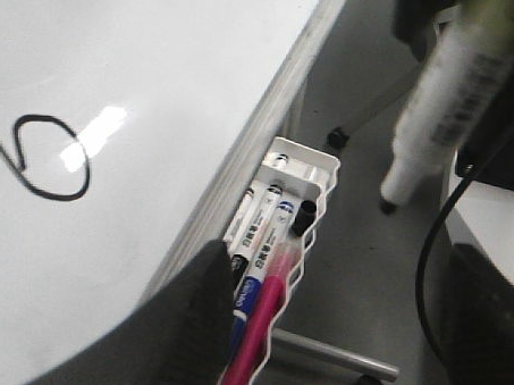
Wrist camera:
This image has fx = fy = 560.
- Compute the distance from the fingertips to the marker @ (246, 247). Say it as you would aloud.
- thirty-five centimetres
